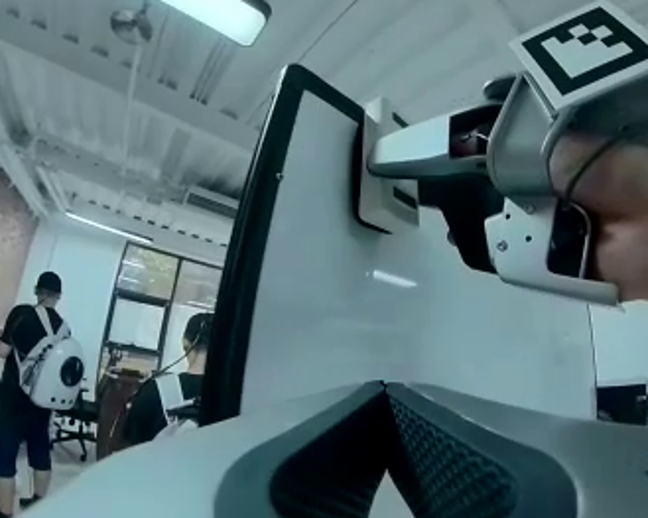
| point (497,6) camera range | 91.0 centimeters. |
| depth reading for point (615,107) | 8.9 centimeters. |
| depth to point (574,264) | 11.8 centimeters. |
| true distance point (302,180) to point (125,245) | 525.3 centimeters. |
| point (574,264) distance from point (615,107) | 8.4 centimeters. |
